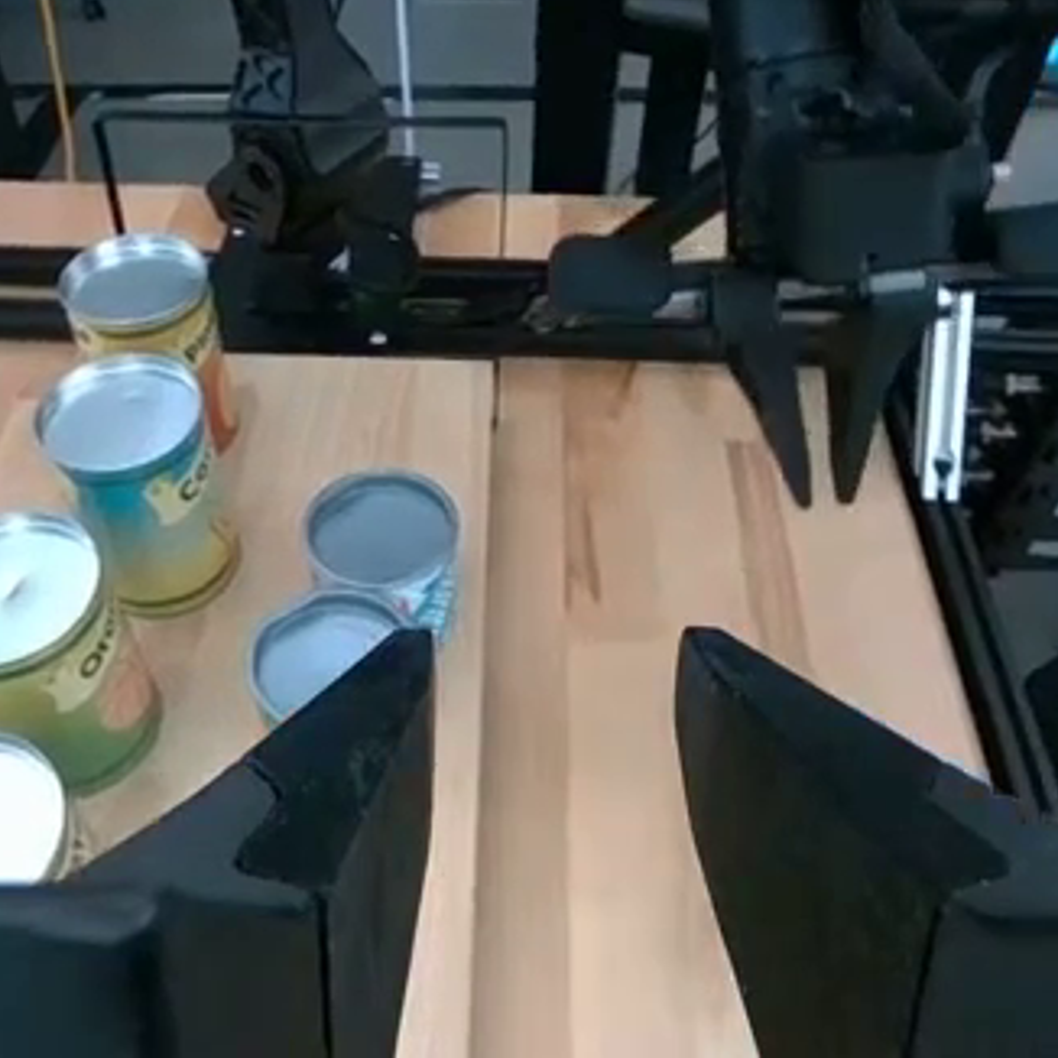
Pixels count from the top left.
### How wide is the silver-topped can near column 384, row 517 where the fingers would close on it (centimetres)? No need to be exact. Tell me briefly.
7 cm wide.

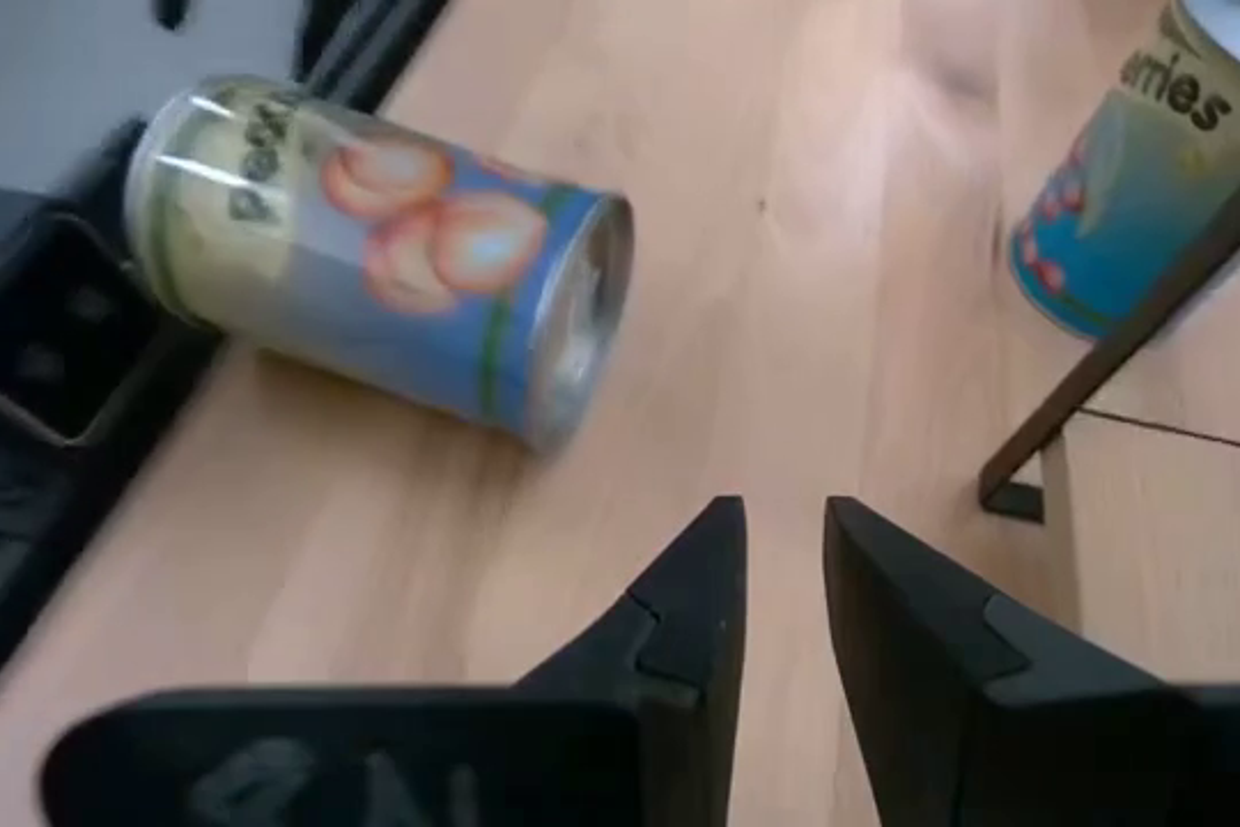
### How wide is the can near column 416, row 265 where the fingers would close on it (centimetres)? No need to be exact. Tell me briefly.
6 cm wide.

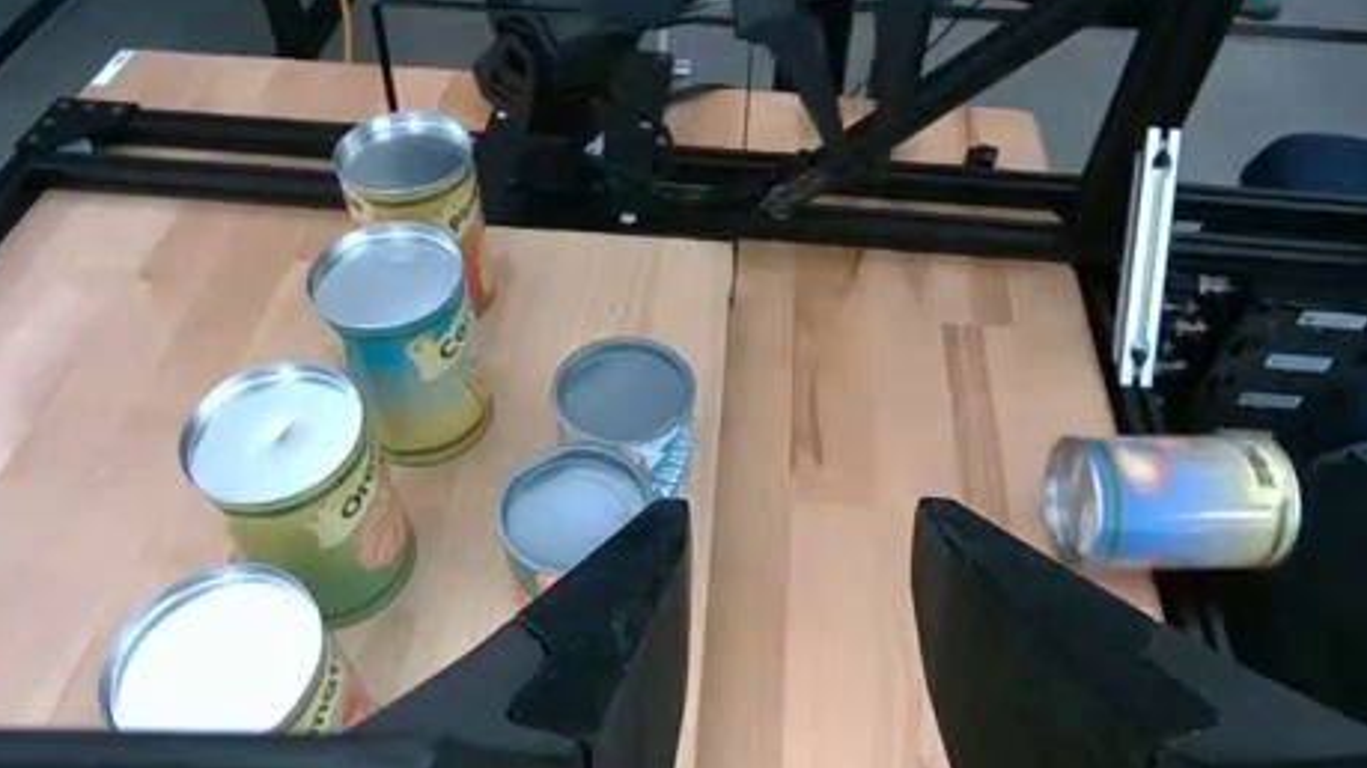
### How wide is the tomato can near column 1160, row 501 where the fingers would close on it (centimetres)? No need to be exact. Tell me briefly.
6 cm wide.

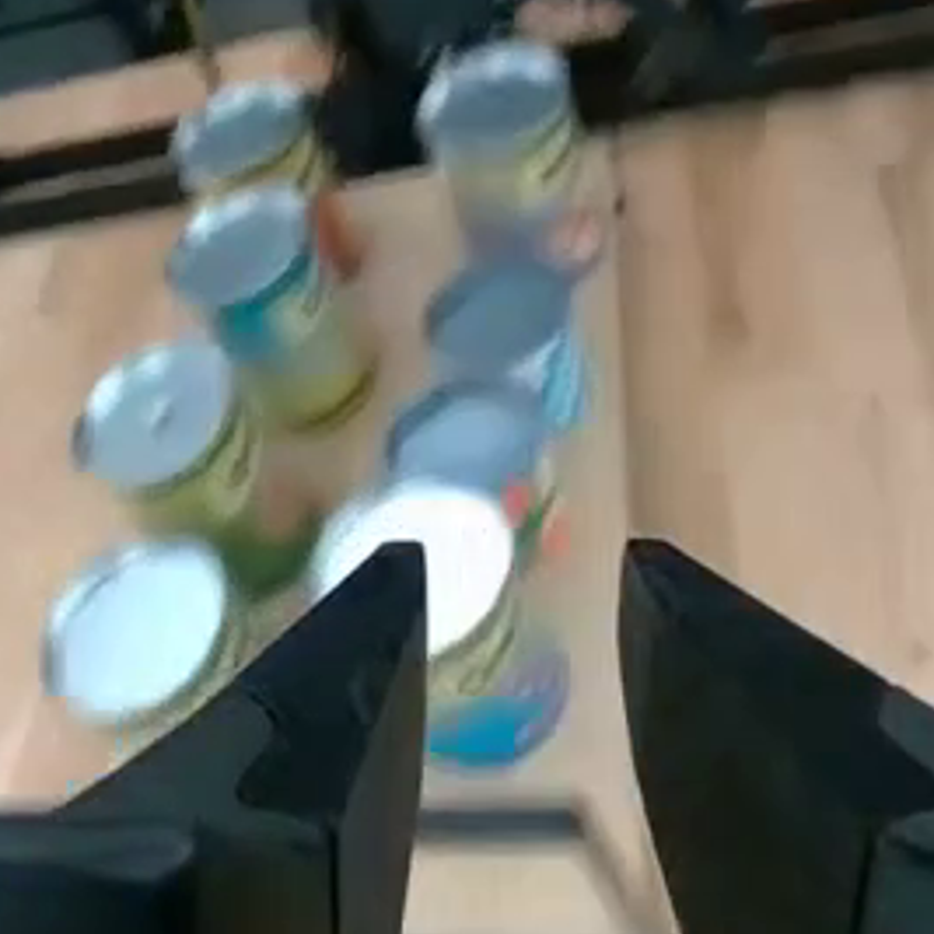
### How wide is the silver-topped metal can near column 498, row 124 where the fingers would close on it (centimetres)? No need to be exact. Tell me briefly.
6 cm wide.

